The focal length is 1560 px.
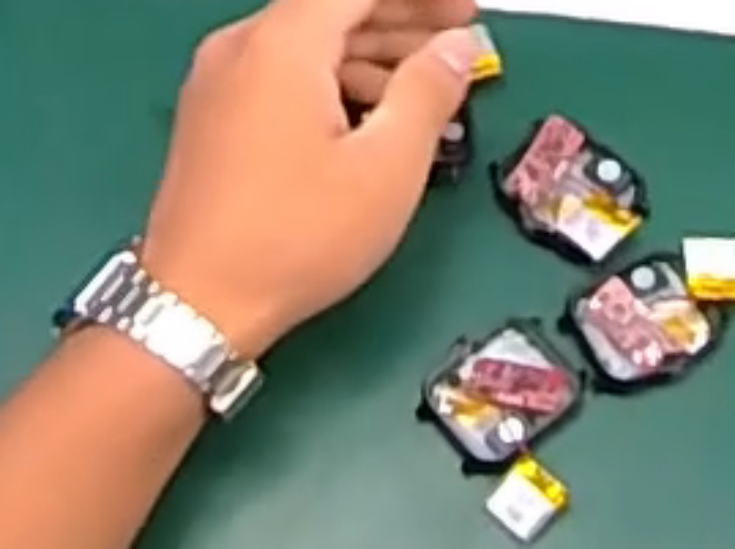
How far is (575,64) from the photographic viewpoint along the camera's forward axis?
522mm

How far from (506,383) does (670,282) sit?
62 millimetres

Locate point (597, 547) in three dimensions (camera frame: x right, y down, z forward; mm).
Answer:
(69, 82, 467)

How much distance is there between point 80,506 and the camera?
424 millimetres

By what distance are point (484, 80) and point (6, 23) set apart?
0.559 feet

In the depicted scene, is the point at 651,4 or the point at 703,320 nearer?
the point at 703,320

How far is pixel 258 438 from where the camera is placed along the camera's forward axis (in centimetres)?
48.1

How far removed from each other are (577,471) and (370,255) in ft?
0.32

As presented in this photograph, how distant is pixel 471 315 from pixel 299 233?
0.260 ft

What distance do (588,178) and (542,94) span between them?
34mm

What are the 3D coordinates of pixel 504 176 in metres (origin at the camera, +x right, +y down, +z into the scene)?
(0.045, -0.032, 0.507)

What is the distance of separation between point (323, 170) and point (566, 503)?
0.12 meters

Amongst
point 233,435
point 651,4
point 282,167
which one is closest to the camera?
point 282,167

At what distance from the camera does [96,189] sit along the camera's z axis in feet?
1.93

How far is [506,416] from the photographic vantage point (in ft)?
1.56

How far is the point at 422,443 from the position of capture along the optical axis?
0.48 m

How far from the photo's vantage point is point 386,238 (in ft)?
1.46

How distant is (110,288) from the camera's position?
0.44 meters

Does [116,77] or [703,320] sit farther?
[116,77]

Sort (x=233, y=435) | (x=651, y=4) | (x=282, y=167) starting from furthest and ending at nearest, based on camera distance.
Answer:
(x=651, y=4) > (x=233, y=435) > (x=282, y=167)

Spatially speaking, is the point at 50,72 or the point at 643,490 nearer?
the point at 643,490

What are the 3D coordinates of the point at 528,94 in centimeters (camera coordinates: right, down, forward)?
(5.4, -6.0, 51.8)

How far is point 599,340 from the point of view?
1.588ft
